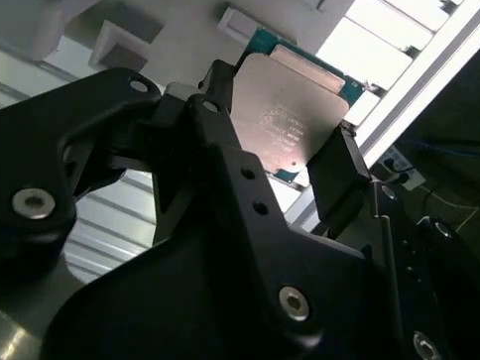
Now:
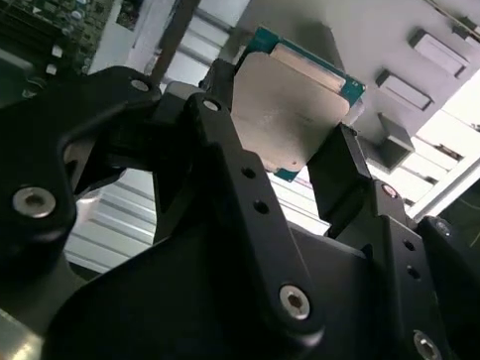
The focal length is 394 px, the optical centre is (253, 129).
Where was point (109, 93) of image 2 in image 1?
on the gripper
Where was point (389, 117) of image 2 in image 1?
hidden
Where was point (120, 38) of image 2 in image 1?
out of view
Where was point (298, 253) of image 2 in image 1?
on the gripper
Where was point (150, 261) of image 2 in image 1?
on the gripper
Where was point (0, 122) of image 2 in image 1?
on the gripper
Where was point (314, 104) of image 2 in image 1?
moved
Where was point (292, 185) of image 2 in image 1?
hidden
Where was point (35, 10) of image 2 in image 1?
out of view
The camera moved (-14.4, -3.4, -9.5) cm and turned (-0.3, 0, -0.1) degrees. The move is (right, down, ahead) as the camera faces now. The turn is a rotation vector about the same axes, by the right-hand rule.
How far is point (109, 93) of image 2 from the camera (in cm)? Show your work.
Match in image 1: it moves with the camera, so can't triangulate
Depth by eye ≈ 9.5 cm
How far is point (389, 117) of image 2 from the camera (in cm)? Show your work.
Match in image 1: hidden, so can't triangulate
Depth by eye ≈ 40.5 cm
